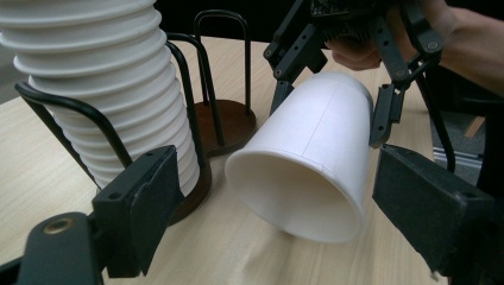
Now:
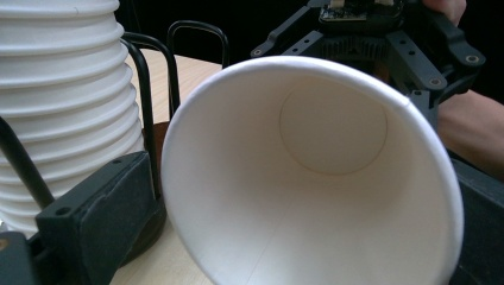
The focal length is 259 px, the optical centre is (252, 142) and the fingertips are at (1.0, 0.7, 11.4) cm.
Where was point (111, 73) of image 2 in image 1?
[162, 72]
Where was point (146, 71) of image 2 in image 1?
[185, 65]
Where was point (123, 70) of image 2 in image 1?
[169, 68]
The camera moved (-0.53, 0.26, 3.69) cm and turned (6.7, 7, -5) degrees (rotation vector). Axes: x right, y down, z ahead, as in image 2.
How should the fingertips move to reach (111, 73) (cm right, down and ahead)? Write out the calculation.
In image 1: (162, 72)
Lens distortion: small
Corrected for the turn = (162, 72) rotated by (-6.7, -7, 5) degrees = (133, 92)
Shift in x = 133 - 111 = 22 px
Pixels from centre = 133 - 252 = -119 px
Depth = (focal length * move right - pixels from centre * move ahead) / shift = (259 * (-0.53) - (-119) * 3.69) / 22 = (-137.27 - (-439.11)) / 22 = 301.84 / 22 = 13.7 cm
Right of the camera = (x - centre x) * depth / focal length = (111 - 252) * 13.7 / 259 = -7.5 cm
Down from the camera = (y - centre y) * depth / focal length = (73 - 142) * 13.7 / 259 = -3.6 cm
Offset = (right, down, depth) - fingertips = (-7.5, -3.6, 13.7) - (1.0, 0.7, 11.4) = (-8.5, -4.3, 2.3) cm
If I closed now, would that point be between the fingertips? no
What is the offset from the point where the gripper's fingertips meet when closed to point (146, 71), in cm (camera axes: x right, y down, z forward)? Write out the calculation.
In image 1: (185, 65)
Lens distortion: small
Corrected for the turn = (185, 65) rotated by (-6.7, -7, 5) degrees = (158, 88)
Shift in y = 88 - 71 = 17 px
Pixels from centre = 88 - 142 = -54 px
Depth = (focal length * move down - pixels from centre * move ahead) / shift = (259 * 0.26 - (-54) * 3.69) / 17 = (67.34 - (-199.26)) / 17 = 266.6 / 17 = 15.7 cm
Right of the camera = (x - centre x) * depth / focal length = (146 - 252) * 15.7 / 259 = -6.4 cm
Down from the camera = (y - centre y) * depth / focal length = (71 - 142) * 15.7 / 259 = -4.3 cm
Offset = (right, down, depth) - fingertips = (-6.4, -4.3, 15.7) - (1.0, 0.7, 11.4) = (-7.4, -5.0, 4.3) cm
If I closed now, would that point be between the fingertips? no
